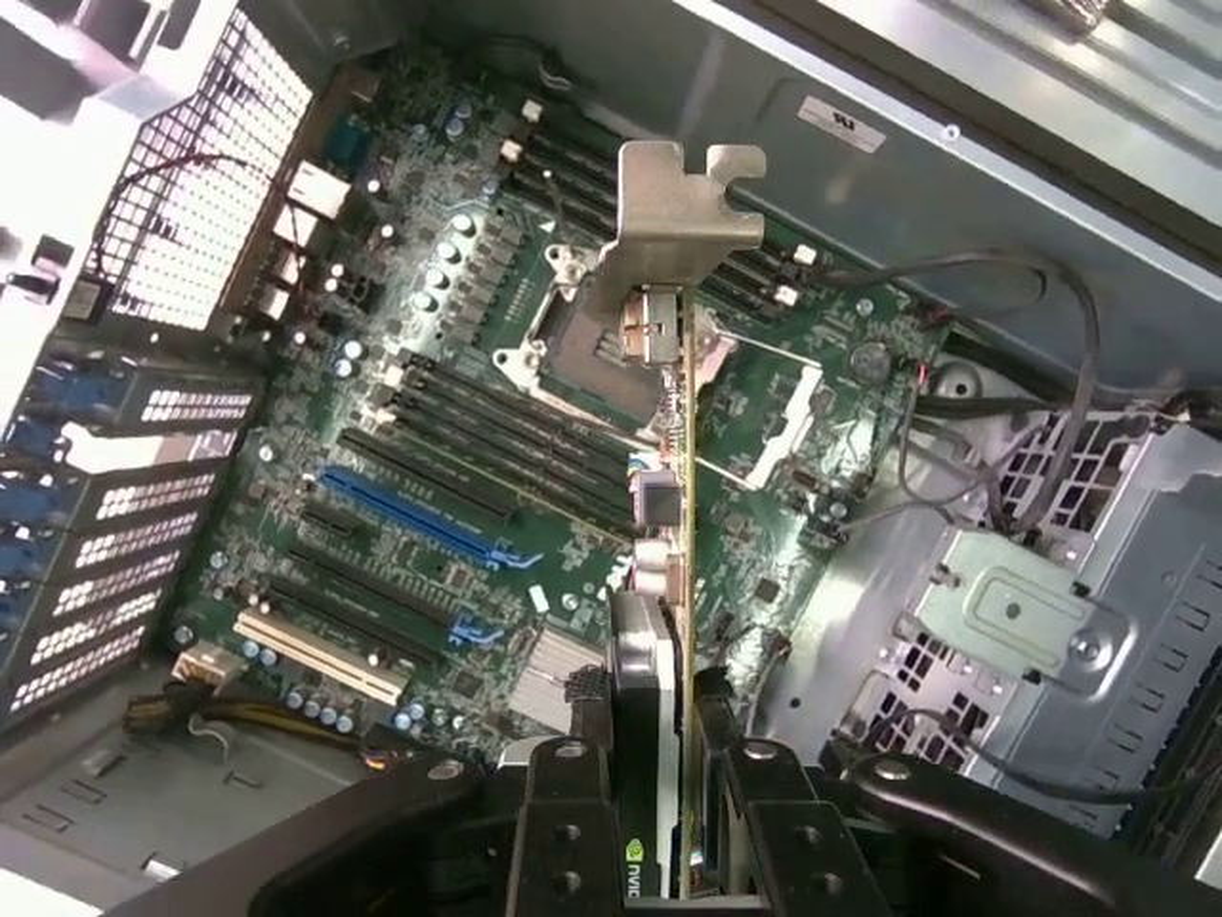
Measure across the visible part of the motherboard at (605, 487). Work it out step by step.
Actual size ≈ 29.2 cm
Edges: (273, 337), (816, 582)
Size in the image = √((816 - 273)² + (582 - 337)²) = 596 px
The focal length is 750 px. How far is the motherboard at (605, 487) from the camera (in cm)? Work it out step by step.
Distance from the camera = focal length × actual size / size in the image = 750 × 29.2 / 596 = 36.7 cm
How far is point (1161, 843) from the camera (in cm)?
30.3
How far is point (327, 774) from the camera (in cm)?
34.9
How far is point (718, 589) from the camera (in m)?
0.377
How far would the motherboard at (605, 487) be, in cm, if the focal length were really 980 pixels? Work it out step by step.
Distance from the camera = focal length × actual size / size in the image = 980 × 29.2 / 596 = 48.0 cm
